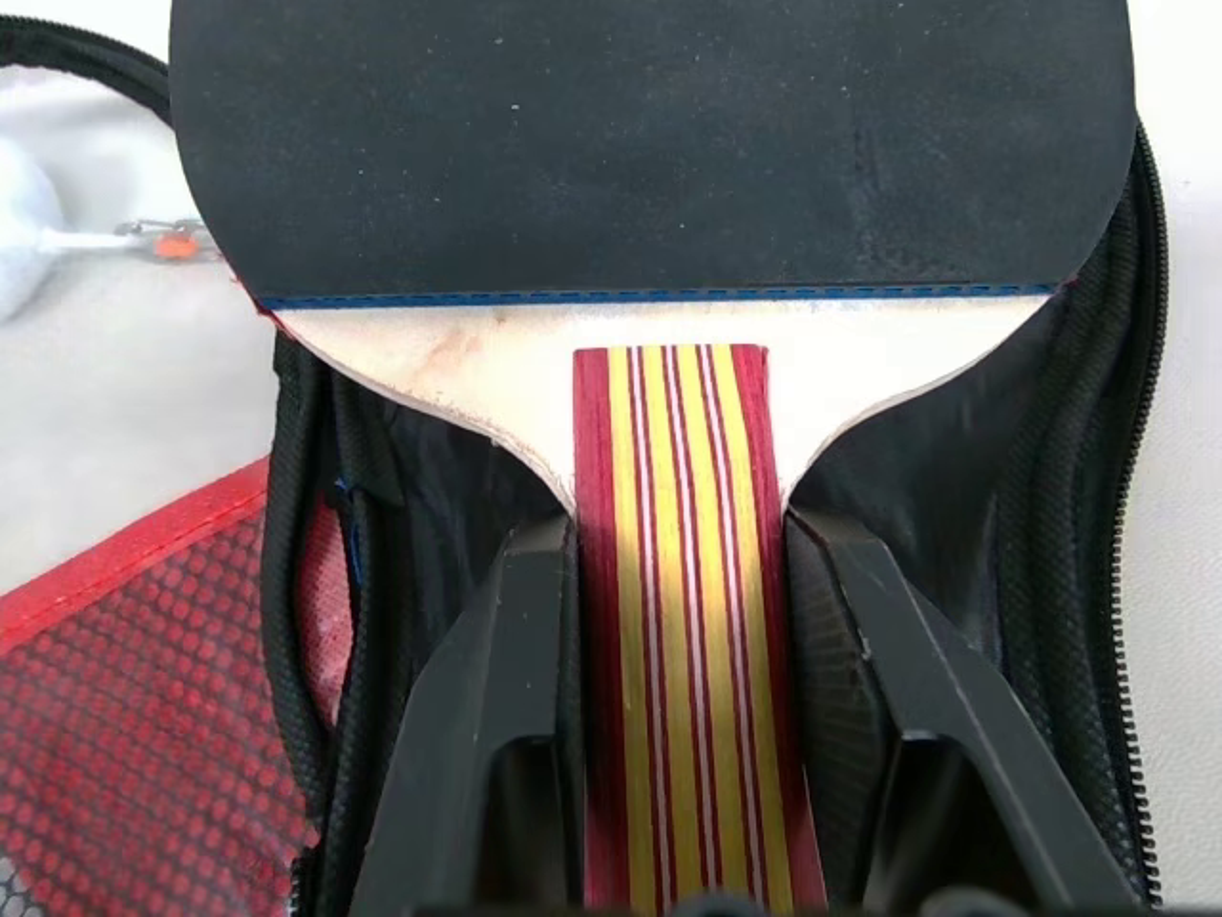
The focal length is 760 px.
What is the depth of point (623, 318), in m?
0.101
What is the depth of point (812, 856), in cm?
7.7
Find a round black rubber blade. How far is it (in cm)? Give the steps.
Location: (652, 146)
Opposite edges: (182, 154), (1129, 154)
Span in the image = 1129 - 182 = 947 px
Physical span ~ 13.2 cm
Depth = focal length * physical span / span in the image = 760 * 13.2 / 947 = 10.6 cm
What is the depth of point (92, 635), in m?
0.135
